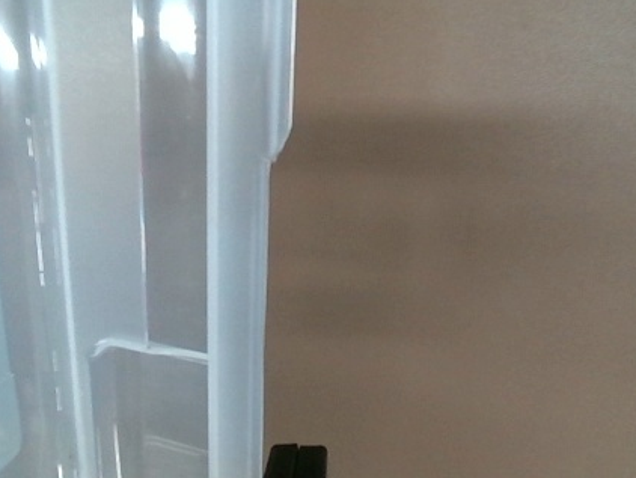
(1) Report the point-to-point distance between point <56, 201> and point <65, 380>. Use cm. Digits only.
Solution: 7.2
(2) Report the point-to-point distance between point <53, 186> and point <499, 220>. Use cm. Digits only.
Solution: 20.0
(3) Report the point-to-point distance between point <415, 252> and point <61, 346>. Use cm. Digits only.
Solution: 17.2
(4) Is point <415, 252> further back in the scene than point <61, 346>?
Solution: yes
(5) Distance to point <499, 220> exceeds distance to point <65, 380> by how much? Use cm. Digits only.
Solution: 4.9
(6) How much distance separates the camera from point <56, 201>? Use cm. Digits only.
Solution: 22.8
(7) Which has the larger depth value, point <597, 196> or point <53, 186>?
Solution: point <597, 196>
